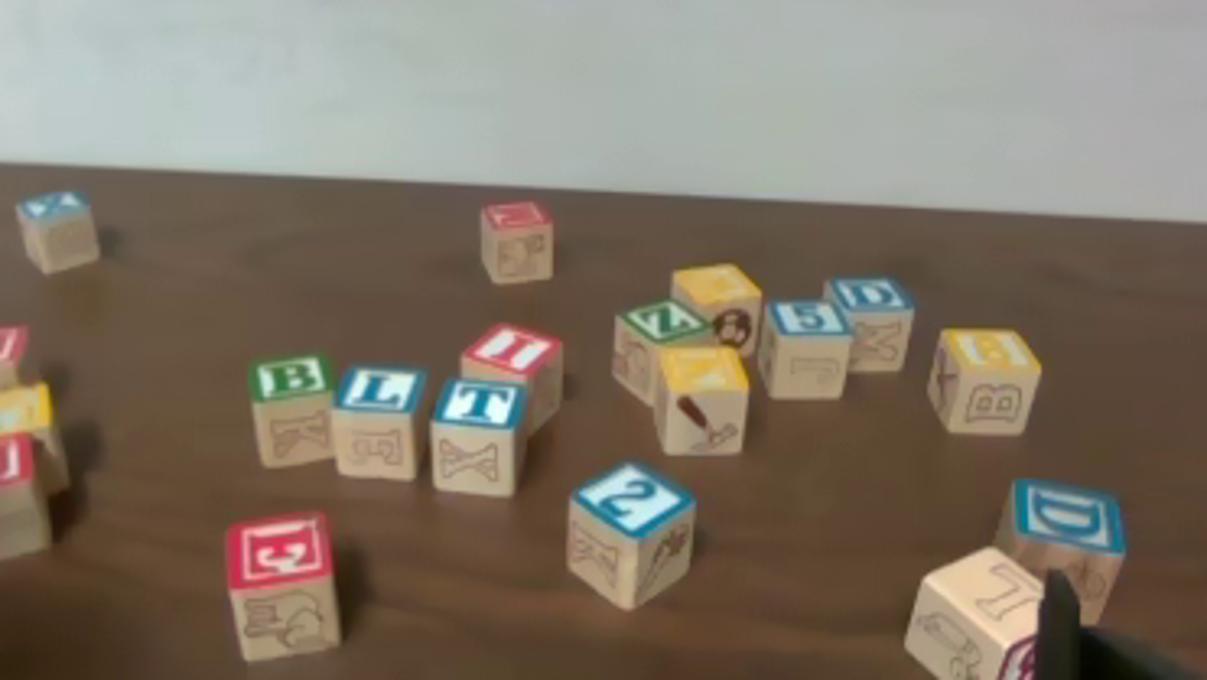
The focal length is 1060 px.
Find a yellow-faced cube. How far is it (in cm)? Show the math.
Location: (980, 382)
Edges: (984, 330), (984, 434)
Apparent span = 434 − 330 = 104 px
True span ≈ 4.1 cm
Depth = focal length × true span ÷ apparent span = 1060 × 4.1 ÷ 104 = 41.8 cm
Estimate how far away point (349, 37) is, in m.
0.598
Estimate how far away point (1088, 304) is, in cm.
50.4
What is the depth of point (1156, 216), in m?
0.582
